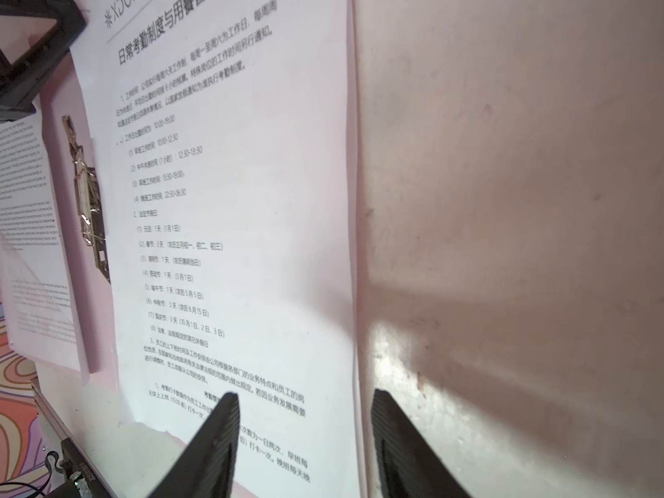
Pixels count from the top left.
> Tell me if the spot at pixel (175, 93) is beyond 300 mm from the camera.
No.
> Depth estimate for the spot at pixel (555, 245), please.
82 mm.
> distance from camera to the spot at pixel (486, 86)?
83 mm.
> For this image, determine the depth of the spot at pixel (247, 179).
127 mm.
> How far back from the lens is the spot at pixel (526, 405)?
91 mm.
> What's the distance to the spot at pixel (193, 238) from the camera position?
151 mm.
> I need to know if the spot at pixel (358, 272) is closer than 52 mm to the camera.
No.
